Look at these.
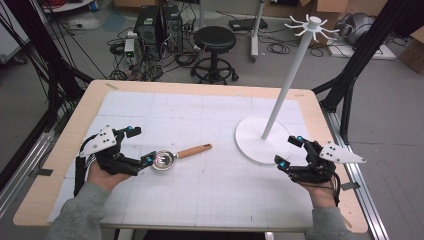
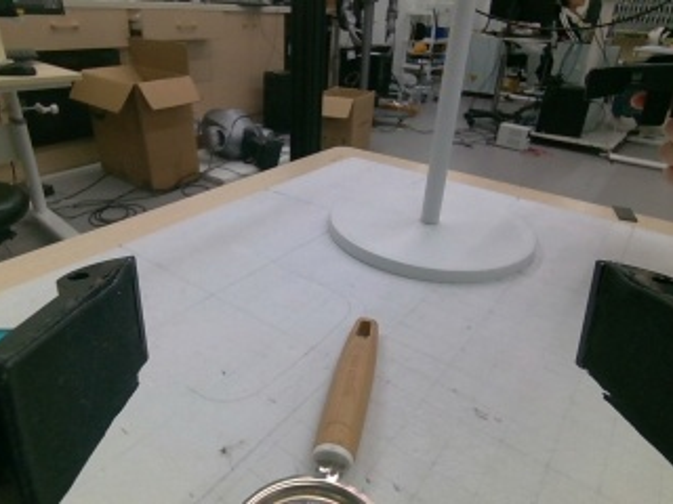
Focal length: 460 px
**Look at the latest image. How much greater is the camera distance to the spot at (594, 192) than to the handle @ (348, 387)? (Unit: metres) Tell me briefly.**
Close to 2.28 m.

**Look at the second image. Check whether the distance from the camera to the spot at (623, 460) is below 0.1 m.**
No

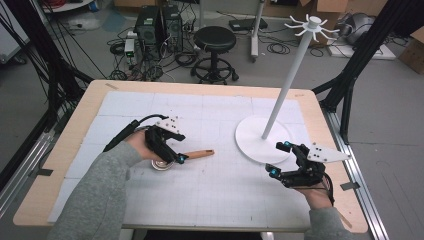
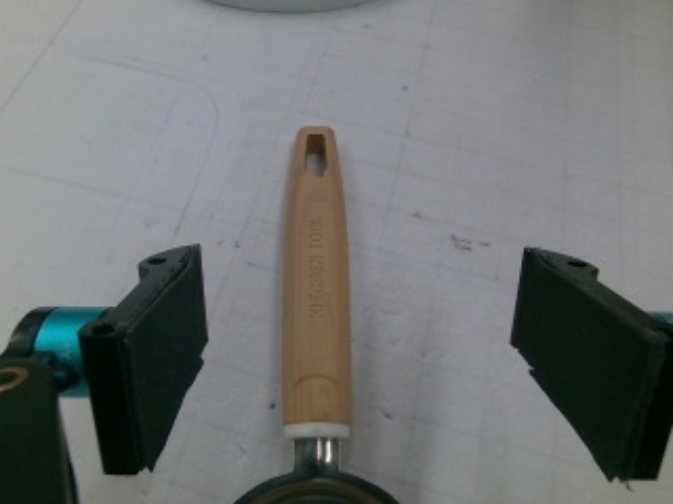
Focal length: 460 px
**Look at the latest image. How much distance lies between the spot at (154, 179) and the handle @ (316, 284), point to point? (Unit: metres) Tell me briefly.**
approx 0.09 m

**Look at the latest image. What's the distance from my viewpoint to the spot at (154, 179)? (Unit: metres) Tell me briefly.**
Maybe 0.19 m.

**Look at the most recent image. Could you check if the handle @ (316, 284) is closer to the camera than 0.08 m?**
No

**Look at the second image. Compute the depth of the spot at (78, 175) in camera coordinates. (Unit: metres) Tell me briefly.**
2.35 m.

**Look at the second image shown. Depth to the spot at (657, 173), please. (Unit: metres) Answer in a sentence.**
The depth is 2.90 m.

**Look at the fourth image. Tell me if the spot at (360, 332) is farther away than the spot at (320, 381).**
Yes

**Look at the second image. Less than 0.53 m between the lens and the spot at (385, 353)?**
Yes

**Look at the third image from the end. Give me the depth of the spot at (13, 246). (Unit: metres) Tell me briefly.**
Roughly 1.60 m from the viewpoint.

